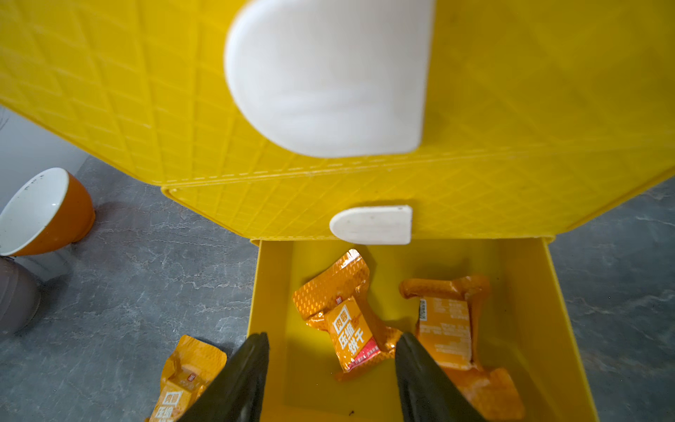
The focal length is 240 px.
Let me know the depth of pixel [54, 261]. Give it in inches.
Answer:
It's roughly 13.4 inches from the lens.
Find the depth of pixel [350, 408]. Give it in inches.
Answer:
7.1 inches.
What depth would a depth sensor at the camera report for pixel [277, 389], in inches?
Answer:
I'd say 7.4 inches.
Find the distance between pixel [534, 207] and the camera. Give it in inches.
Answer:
Estimated at 3.7 inches.
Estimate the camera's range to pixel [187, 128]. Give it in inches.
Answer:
That's 2.7 inches.
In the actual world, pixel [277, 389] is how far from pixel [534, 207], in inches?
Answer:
My estimate is 8.1 inches.
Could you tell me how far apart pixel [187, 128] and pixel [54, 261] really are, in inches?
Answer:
Looks like 18.1 inches.
